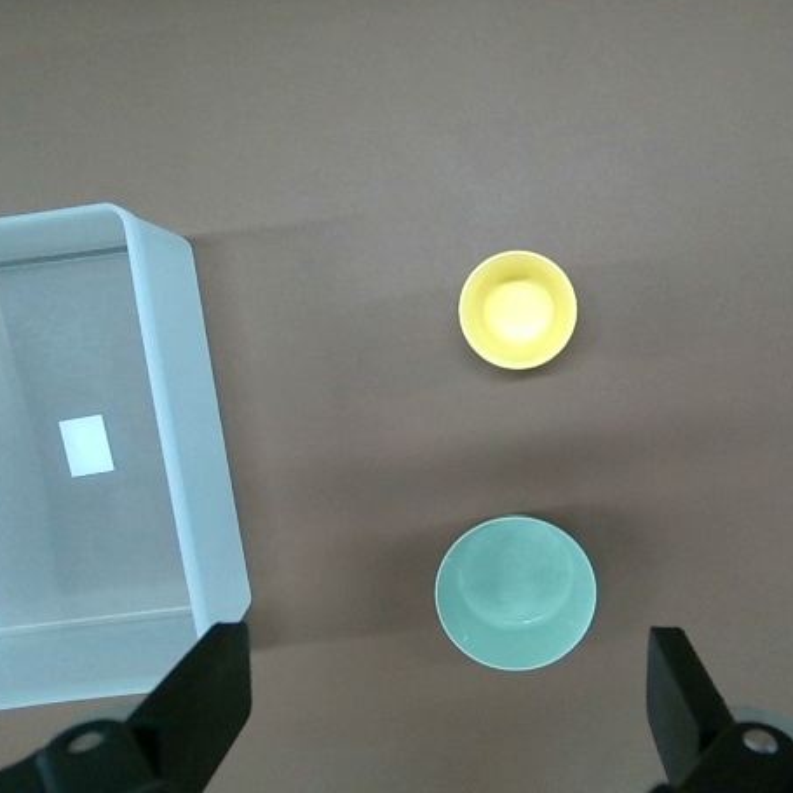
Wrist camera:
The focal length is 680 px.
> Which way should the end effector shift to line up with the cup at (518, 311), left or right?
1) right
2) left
1) right
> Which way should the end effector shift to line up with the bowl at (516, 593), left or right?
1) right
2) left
1) right
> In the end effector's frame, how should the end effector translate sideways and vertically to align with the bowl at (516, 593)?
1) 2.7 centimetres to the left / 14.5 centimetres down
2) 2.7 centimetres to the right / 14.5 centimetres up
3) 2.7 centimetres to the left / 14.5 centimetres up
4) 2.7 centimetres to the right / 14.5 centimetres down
4) 2.7 centimetres to the right / 14.5 centimetres down
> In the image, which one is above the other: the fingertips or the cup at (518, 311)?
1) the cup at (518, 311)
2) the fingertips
1) the cup at (518, 311)
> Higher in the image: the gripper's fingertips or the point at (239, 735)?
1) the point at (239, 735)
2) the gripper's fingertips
2) the gripper's fingertips
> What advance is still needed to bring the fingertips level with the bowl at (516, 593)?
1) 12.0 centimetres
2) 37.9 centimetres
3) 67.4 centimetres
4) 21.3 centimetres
2) 37.9 centimetres
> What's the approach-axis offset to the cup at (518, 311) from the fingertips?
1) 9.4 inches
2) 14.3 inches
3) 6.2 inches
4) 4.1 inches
2) 14.3 inches
